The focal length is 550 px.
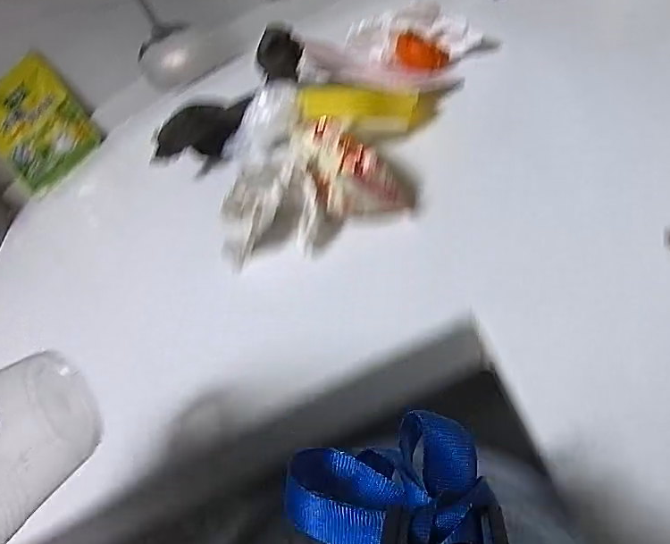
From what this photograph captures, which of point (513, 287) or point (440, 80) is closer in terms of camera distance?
point (513, 287)

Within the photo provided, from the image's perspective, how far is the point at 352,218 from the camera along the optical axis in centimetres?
31.3

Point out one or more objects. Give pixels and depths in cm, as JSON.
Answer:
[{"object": "blue ribbon strap", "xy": [385, 488], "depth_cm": 12.0}]

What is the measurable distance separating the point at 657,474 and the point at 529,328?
81mm

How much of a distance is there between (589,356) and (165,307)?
0.255 meters

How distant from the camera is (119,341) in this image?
0.345 meters

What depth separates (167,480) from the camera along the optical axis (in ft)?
0.839

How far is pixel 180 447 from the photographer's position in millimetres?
258

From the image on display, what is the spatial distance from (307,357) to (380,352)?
3.8 centimetres

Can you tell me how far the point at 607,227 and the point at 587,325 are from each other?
5.8 cm

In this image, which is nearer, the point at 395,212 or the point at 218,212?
the point at 395,212

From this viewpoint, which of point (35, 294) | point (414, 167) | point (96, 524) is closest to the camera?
point (96, 524)

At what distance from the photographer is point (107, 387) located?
0.320 metres

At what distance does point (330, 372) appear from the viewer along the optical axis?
0.801ft

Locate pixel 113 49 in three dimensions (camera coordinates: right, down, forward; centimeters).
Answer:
(-29.9, -30.5, 64.9)

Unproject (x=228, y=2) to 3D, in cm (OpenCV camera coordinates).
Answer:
(-15.0, -35.4, 64.7)

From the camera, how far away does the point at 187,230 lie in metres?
0.397

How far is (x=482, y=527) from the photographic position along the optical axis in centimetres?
9.8
